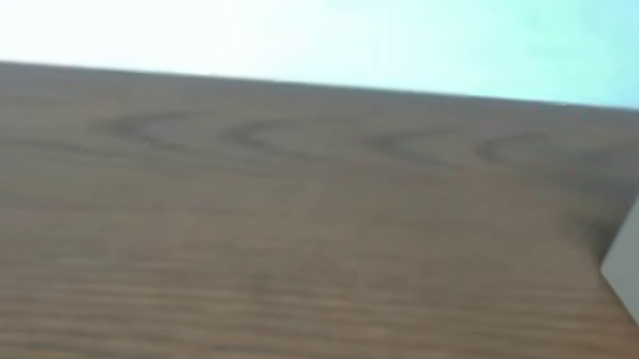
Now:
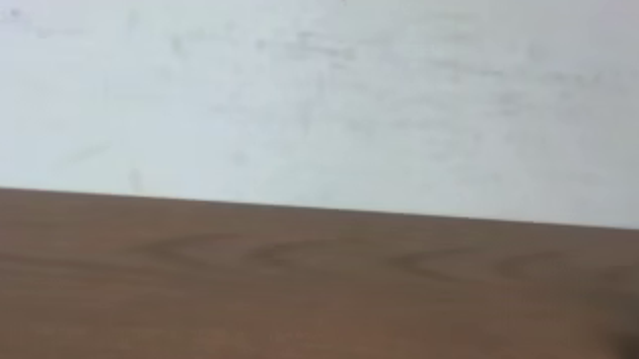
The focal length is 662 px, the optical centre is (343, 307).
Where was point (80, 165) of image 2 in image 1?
[33, 33]
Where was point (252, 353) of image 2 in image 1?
[220, 241]
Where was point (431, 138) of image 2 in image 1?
[411, 8]
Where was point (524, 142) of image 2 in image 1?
[510, 14]
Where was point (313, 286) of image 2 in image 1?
[284, 170]
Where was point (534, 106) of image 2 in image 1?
out of view
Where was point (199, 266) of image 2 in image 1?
[166, 148]
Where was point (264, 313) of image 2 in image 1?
[233, 198]
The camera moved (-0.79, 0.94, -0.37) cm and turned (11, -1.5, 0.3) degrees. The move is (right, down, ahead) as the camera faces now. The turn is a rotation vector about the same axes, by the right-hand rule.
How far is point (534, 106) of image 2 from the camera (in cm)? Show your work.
In image 1: out of view, so can't triangulate
Depth ~ 60.0 cm
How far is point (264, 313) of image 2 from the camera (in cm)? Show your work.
In image 1: (233, 198)
Lens distortion: small
Corrected for the turn = (233, 198) rotated by (-11, 1.5, -0.3) degrees = (252, 327)
Shift in y = 327 - 313 = 14 px
Pixels from centre = 327 - 307 = 20 px
Depth = (focal length * move down - pixels from centre * move ahead) / shift = (662 * 0.94 - 20 * (-0.37)) / 14 = (622.28 - (-7.4)) / 14 = 629.68 / 14 = 45.0 cm
